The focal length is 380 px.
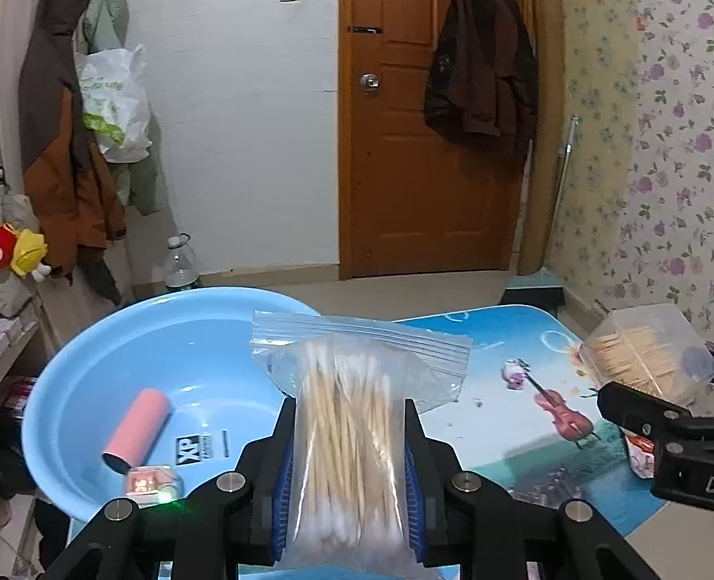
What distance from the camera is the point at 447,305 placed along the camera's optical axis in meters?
1.615

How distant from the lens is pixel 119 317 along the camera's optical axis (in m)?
0.314

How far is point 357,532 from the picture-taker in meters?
0.085

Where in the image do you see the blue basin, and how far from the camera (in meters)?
[61,382], 0.238 meters

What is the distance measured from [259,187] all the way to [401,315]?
2.642 ft

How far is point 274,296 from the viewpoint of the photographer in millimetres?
345

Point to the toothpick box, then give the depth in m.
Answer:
[649,349], 0.159 m

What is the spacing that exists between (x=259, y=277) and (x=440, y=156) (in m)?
0.990

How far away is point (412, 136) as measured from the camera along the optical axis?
1.534 metres

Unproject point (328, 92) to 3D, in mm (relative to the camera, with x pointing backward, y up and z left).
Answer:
(-1393, 808, 113)

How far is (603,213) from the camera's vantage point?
129.4cm

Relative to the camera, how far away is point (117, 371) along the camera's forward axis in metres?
0.300

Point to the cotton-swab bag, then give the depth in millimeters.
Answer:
(350, 438), 105 millimeters

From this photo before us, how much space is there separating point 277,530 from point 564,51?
76.00 inches

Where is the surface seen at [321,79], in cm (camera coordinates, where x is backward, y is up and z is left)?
(-136.0, 85.7, 13.7)

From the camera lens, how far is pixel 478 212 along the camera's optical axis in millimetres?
1757

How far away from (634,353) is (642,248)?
51.99 inches

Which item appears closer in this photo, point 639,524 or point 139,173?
point 639,524

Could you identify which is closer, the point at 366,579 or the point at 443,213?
the point at 366,579

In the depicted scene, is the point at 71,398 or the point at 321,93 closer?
the point at 71,398
